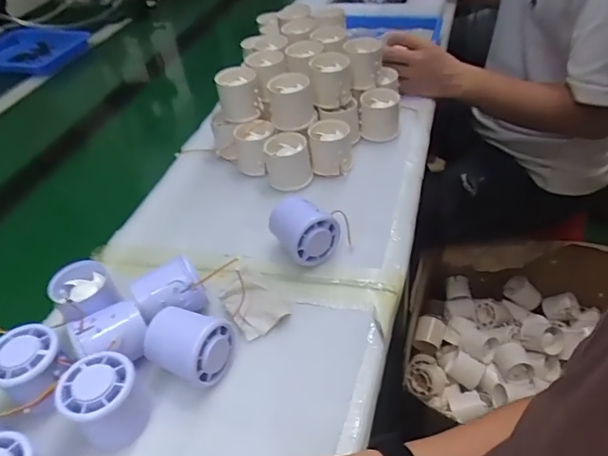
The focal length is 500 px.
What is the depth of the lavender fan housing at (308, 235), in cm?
51.6
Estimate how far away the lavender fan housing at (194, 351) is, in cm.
42.2
